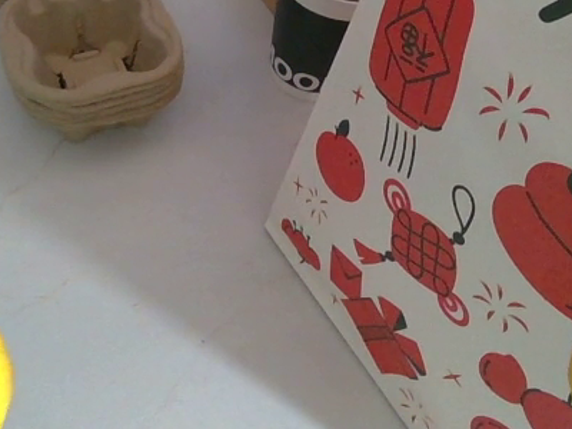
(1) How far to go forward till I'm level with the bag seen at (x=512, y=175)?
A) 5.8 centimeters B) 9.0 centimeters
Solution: B)
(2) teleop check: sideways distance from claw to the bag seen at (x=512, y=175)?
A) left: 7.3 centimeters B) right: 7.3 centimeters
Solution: B)
